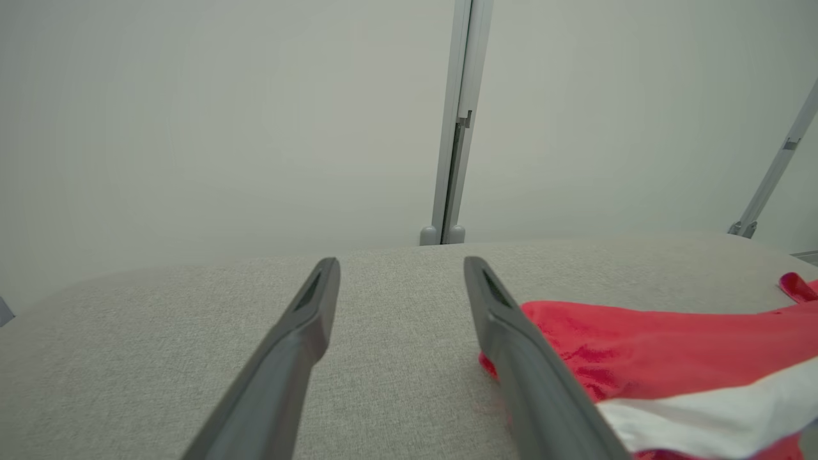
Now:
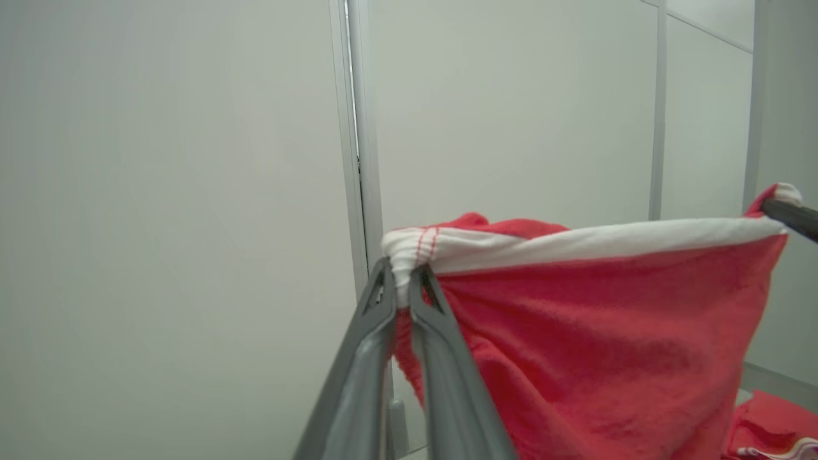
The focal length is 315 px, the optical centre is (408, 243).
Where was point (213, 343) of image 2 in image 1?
[314, 125]
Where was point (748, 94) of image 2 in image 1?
out of view
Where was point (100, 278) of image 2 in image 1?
[221, 34]
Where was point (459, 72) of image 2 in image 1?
out of view
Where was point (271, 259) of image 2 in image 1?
[374, 46]
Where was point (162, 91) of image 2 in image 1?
out of view
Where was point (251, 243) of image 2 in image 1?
[357, 23]
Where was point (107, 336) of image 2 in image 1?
[227, 96]
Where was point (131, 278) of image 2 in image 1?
[247, 40]
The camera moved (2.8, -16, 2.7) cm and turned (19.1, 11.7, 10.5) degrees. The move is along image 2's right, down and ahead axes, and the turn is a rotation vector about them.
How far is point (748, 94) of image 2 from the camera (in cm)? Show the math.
Match in image 1: out of view, so can't triangulate
Depth by eye ≈ 111.7 cm
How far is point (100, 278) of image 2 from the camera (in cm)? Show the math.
Match in image 1: (221, 34)
Lens distortion: too large to triangulate
Depth by eye ≈ 47.5 cm
